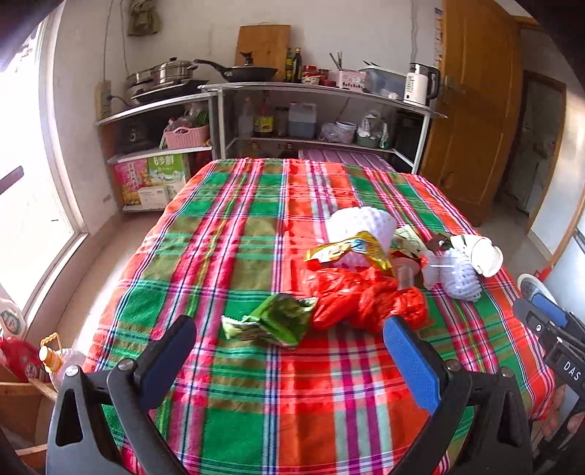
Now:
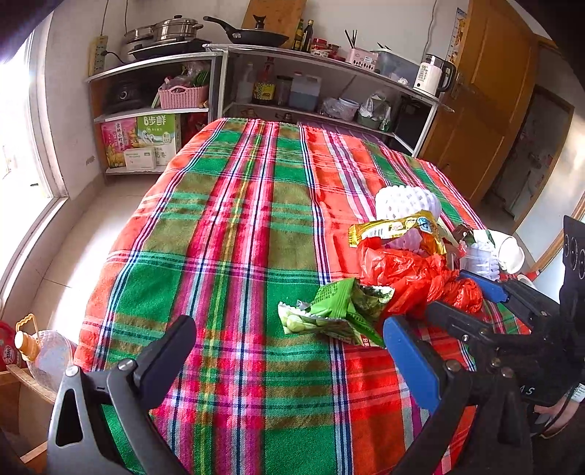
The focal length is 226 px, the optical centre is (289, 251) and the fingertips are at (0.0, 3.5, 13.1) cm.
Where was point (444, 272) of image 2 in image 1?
[378, 283]
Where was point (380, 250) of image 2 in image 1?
[319, 270]
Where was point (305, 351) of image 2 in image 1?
[245, 352]
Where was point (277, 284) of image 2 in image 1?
[235, 301]
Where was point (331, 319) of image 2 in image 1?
[251, 324]
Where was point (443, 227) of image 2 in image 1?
[413, 239]
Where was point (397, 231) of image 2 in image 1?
[334, 254]
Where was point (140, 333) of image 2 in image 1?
[134, 334]
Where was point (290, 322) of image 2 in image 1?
[228, 329]
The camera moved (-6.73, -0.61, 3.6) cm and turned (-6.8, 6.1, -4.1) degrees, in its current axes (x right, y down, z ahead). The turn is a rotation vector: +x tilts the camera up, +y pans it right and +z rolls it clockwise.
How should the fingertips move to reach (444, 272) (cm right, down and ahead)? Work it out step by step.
Same point in image 1: (378, 283)
Lens distortion: too large to triangulate
Estimated depth ≈ 13.9 cm
Right of the camera ≈ 11.6 cm
Down from the camera ≈ 1.6 cm
From the fingertips = (right, down, depth) − fingertips = (11.6, 1.6, 13.9) − (0.0, 3.5, 13.1) = (11.6, -1.9, 0.8) cm
Is that point where the fingertips would close? no
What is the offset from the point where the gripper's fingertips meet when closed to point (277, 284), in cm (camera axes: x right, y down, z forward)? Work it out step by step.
Same point in image 1: (235, 301)
Lens distortion: small
Without the rotation = (235, 301) rotated by (6.8, -6.1, 4.1) degrees = (207, 270)
Parallax in x = 207 − 277 = -70 px
Pixels from centre = 207 − 289 = -82 px
Depth = (focal length × move right − pixels from centre × move ahead) / parallax = (226 × (-6.73) − (-82) × 3.6) / (-70) = (-1520.98 − (-295.2)) / (-70) = -1225.78 / (-70) = 17.5 cm
Right of the camera = (x − centre x) × depth / focal length = (277 − 289) × 17.5 / 226 = -0.9 cm
Down from the camera = (y − centre y) × depth / focal length = (284 − 251) × 17.5 / 226 = 2.6 cm
From the fingertips = (right, down, depth) − fingertips = (-0.9, 2.6, 17.5) − (0.0, 3.5, 13.1) = (-0.9, -0.9, 4.4) cm
Is that point where the fingertips would close? no
